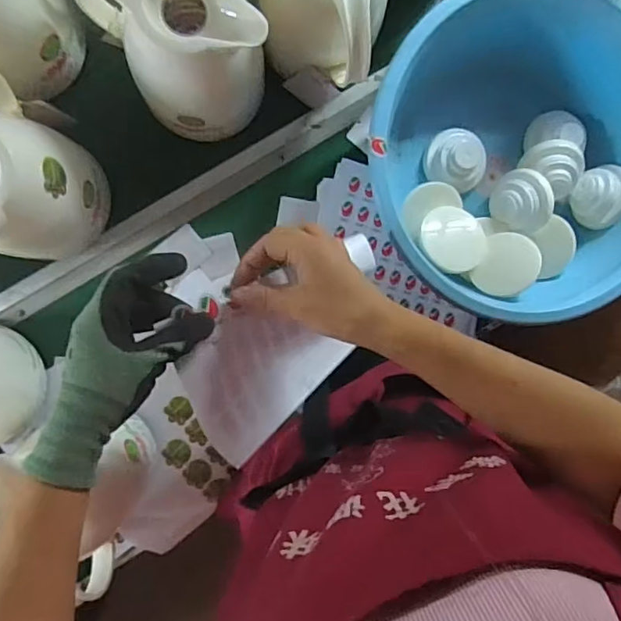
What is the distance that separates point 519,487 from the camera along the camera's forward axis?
318 mm

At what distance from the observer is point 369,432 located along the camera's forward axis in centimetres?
47.2

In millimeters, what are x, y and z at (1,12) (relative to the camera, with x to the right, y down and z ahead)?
(-291, -282, 529)

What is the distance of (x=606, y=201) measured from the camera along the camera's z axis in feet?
2.191

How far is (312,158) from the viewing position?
2.300 ft

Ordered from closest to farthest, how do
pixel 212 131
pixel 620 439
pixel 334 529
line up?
1. pixel 334 529
2. pixel 620 439
3. pixel 212 131

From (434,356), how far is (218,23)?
1.206 ft

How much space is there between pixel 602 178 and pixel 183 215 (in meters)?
0.529

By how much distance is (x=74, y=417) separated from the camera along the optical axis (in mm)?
392

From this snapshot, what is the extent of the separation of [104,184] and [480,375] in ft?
1.601

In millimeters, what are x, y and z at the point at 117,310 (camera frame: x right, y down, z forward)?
(-144, 0, 410)

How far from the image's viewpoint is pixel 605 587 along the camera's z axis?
0.220 metres

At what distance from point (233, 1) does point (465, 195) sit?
14.91 inches

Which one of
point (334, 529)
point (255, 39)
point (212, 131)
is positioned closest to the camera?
point (334, 529)

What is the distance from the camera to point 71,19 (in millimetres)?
608

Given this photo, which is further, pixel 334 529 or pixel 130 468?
pixel 130 468

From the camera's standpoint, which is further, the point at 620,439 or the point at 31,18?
the point at 31,18

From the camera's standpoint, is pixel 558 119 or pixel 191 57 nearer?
pixel 191 57

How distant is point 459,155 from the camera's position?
661 mm

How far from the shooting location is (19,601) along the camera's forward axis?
1.170 feet

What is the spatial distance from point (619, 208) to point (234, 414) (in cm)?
53.9

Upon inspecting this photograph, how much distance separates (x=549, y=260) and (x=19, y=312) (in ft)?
2.195

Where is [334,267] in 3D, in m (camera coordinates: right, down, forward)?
(0.019, -0.033, 0.413)
